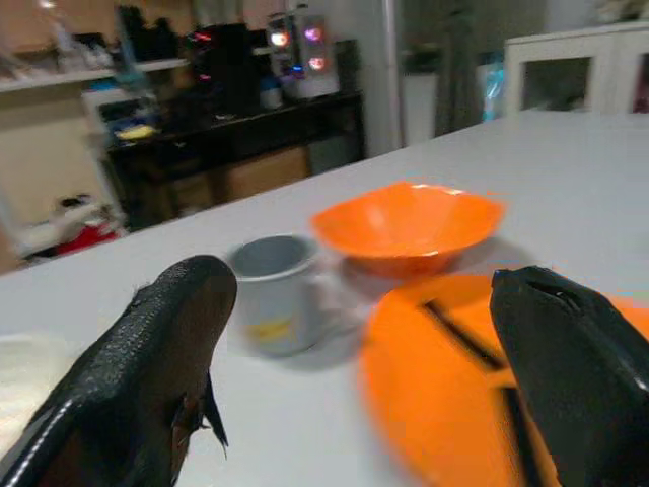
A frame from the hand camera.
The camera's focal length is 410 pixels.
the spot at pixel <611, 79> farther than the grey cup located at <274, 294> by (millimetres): 768
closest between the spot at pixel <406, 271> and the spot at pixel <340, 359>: spot at pixel <340, 359>
